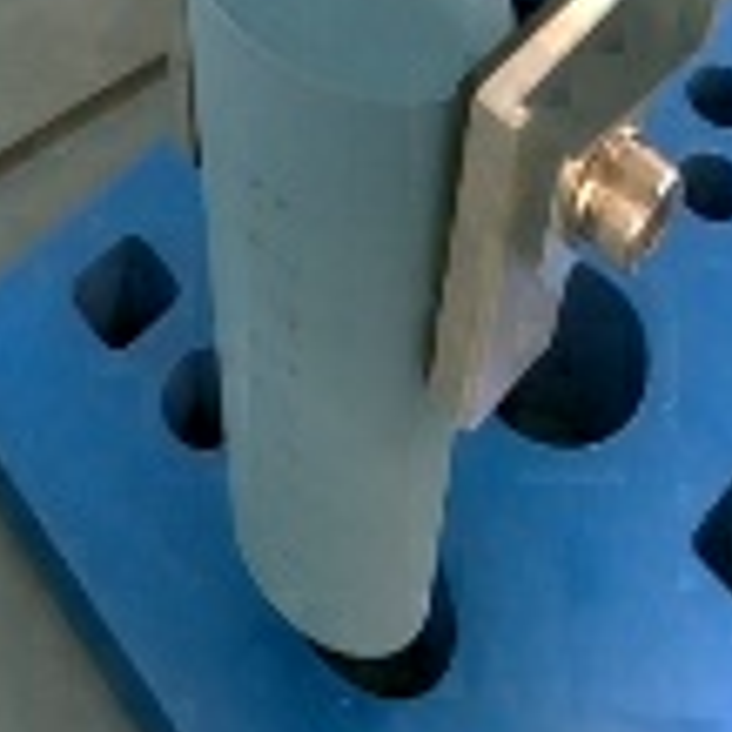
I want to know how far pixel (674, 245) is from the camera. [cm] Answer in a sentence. It's roughly 26.9 cm from the lens.
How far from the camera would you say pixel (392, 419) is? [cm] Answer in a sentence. I'd estimate 14.3 cm.
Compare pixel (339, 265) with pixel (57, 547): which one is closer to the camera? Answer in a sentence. Pixel (339, 265) is closest.
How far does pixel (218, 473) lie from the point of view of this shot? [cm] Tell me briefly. About 23.6 cm from the camera.
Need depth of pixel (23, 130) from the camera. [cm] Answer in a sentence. It's 34.3 cm away.
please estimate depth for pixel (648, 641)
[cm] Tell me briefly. Depth: 22.0 cm.
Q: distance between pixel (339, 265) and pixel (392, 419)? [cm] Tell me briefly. Close to 2.4 cm.
